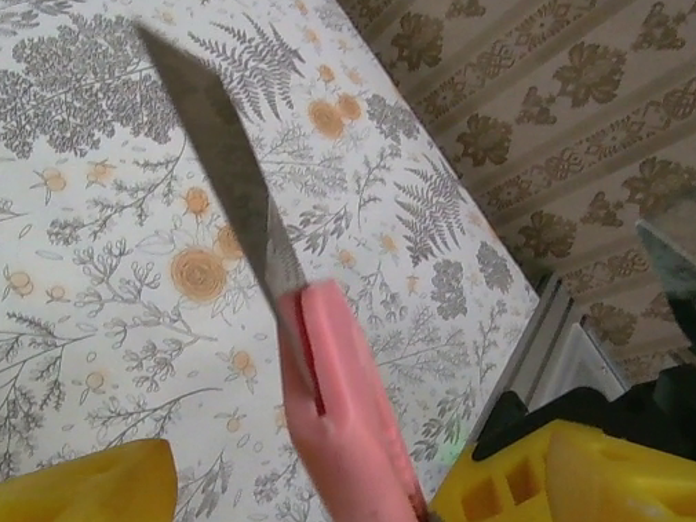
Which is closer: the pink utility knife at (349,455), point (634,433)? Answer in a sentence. Of the two, the pink utility knife at (349,455) and point (634,433), the one nearest the camera is the pink utility knife at (349,455).
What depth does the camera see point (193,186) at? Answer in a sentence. Along the camera's viewing axis, point (193,186) is 39.0 cm out.
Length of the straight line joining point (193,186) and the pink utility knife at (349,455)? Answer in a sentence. Taking depth into account, point (193,186) and the pink utility knife at (349,455) are 33.9 cm apart.
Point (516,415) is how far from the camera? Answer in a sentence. Looking through the camera, point (516,415) is about 51.4 cm away.
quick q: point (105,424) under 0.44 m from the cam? Yes
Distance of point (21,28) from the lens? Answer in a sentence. The z-distance from the camera to point (21,28) is 34.9 cm.
